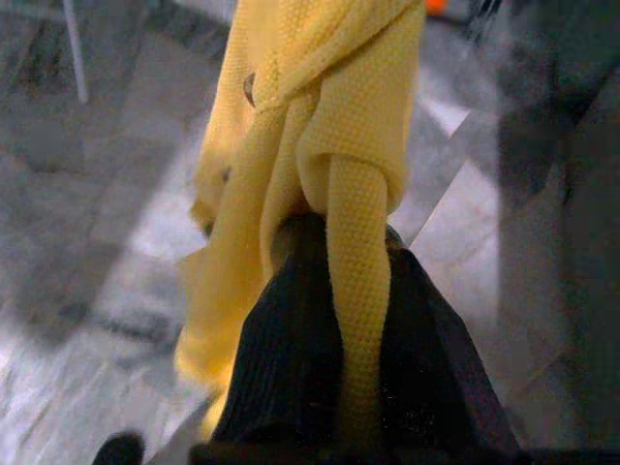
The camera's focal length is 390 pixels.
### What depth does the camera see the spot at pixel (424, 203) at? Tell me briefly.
Around 84.3 centimeters.

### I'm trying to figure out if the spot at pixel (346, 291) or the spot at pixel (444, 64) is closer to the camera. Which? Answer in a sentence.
It's the spot at pixel (346, 291).

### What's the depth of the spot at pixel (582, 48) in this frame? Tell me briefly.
Roughly 83.0 centimeters from the viewpoint.

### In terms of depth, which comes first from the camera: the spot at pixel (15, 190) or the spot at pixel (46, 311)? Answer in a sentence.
The nearer one is the spot at pixel (46, 311).

